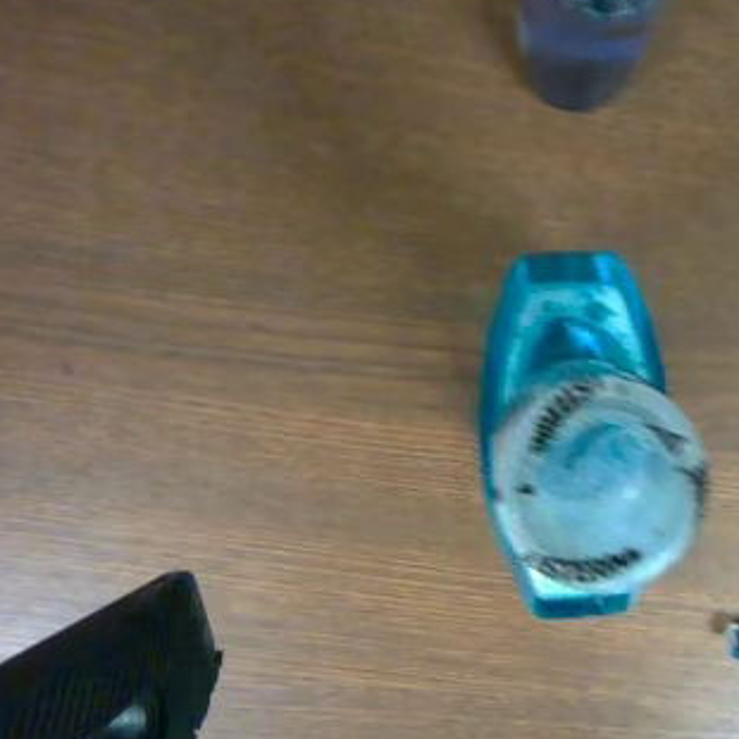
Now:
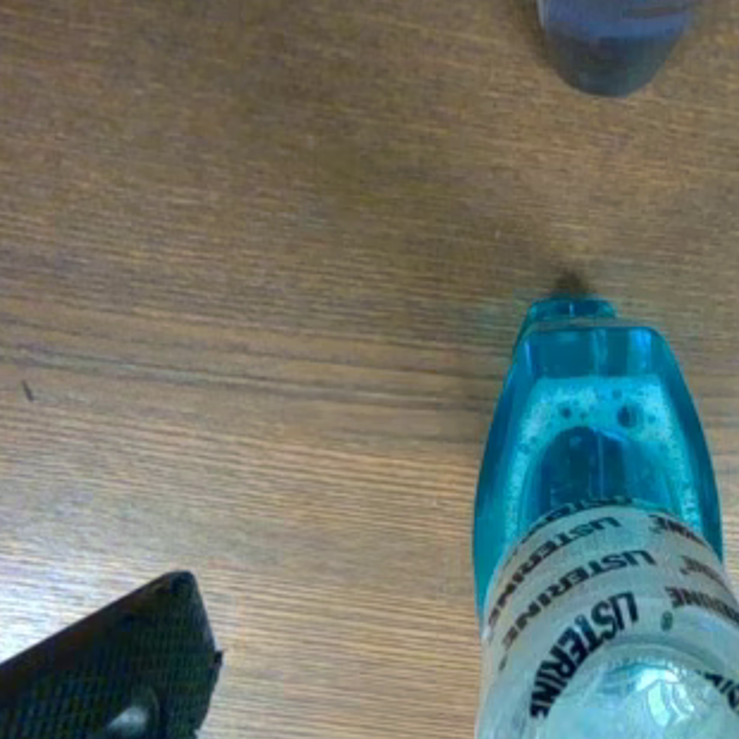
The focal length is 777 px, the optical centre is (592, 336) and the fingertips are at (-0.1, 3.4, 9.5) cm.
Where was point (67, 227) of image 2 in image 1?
[110, 223]
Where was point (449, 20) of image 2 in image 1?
[442, 49]
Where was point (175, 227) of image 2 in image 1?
[204, 223]
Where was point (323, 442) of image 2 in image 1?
[331, 410]
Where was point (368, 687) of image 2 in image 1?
[368, 634]
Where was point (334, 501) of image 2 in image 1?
[341, 463]
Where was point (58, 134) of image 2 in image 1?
[105, 145]
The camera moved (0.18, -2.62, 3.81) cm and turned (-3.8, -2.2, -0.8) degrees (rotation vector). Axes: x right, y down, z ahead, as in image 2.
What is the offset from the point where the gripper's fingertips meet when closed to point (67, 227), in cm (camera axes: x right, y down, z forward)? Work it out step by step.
Same point in image 1: (110, 223)
Lens distortion: small
With the camera's turn undone = (110, 223) rotated by (3.8, 2.2, 0.8) degrees = (147, 166)
Parallax in x = 147 − 67 = 80 px
Pixels from centre = 147 − 592 = -445 px
Depth = (focal length × move right − pixels from centre × move ahead) ÷ parallax = (777 × 0.18 − (-445) × 3.81) ÷ 80 = (139.86 − (-1695.45)) ÷ 80 = 1835.31 ÷ 80 = 22.9 cm
Right of the camera ≈ -15.6 cm
Down from the camera ≈ -3.3 cm
From the fingertips = (right, down, depth) − fingertips = (-15.6, -3.3, 22.9) − (-0.1, 3.4, 9.5) = (-15.5, -6.7, 13.4) cm
Between the fingers? no
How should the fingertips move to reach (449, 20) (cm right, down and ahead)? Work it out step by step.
Same point in image 1: (442, 49)
Lens distortion: small
With the camera's turn undone = (442, 49) rotated by (3.8, 2.2, 0.8) degrees = (474, -11)
Parallax in y = -11 − 20 = -31 px
Pixels from centre = -11 − 336 = -347 px
Depth = (focal length × move down − pixels from centre × move ahead) ÷ parallax = (777 × (-2.62) − (-347) × 3.81) ÷ (-31) = (-2035.74 − (-1322.07)) ÷ (-31) = -713.67 ÷ (-31) = 23.0 cm
Right of the camera = (x − centre x) × depth ÷ focal length = (449 − 592) × 23.0 ÷ 777 = -4.2 cm
Down from the camera = (y − centre y) × depth ÷ focal length = (20 − 336) × 23.0 ÷ 777 = -9.4 cm
From the fingertips = (right, down, depth) − fingertips = (-4.2, -9.4, 23.0) − (-0.1, 3.4, 9.5) = (-4.1, -12.8, 13.5) cm
Between the fingers? no
